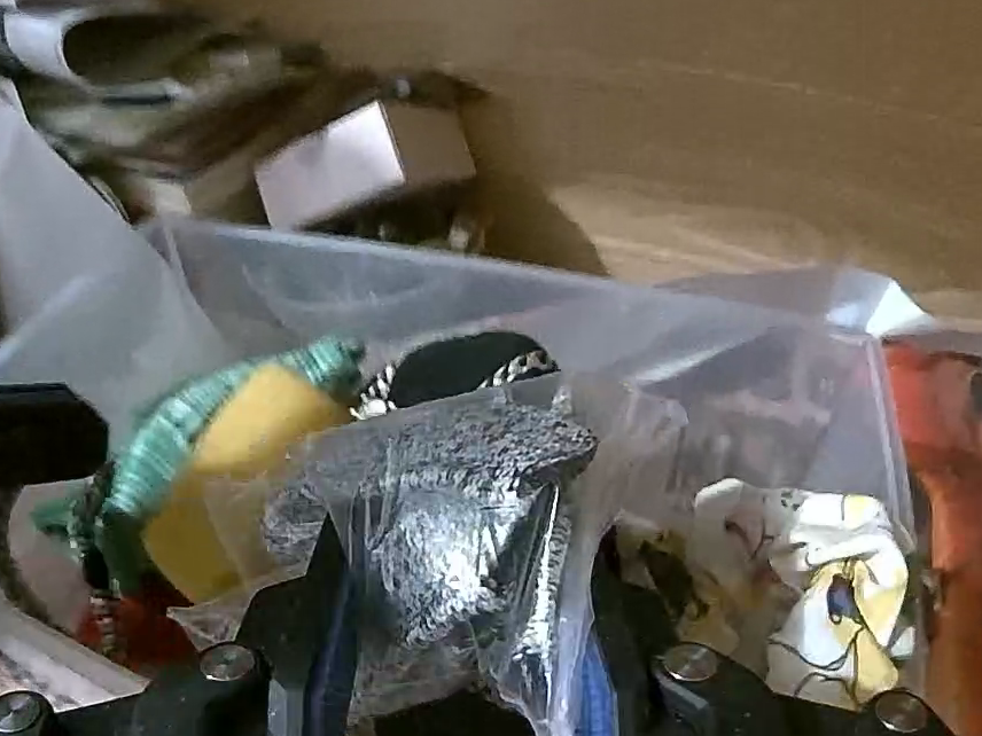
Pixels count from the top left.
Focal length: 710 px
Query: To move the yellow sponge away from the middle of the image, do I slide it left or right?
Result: Left.
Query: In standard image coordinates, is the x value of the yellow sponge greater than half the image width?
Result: No.
